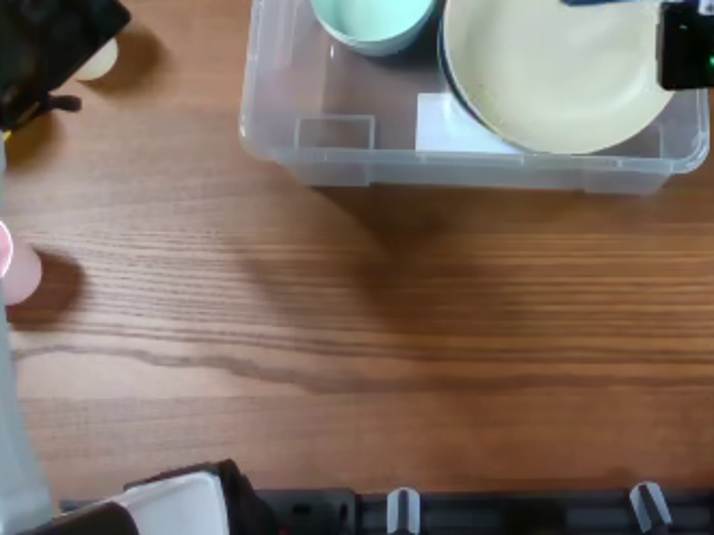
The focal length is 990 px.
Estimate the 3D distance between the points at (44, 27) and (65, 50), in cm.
1.8
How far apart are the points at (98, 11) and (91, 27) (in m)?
0.02
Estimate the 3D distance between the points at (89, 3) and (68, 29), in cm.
2.8
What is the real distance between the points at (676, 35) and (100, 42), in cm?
38.2
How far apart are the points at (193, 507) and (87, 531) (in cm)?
22.7
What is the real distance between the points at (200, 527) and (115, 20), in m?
0.33
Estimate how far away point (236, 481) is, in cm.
71.3
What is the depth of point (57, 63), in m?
0.60
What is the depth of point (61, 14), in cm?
59.8
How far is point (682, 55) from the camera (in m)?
0.71
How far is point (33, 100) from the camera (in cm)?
59.9
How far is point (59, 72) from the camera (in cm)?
60.1
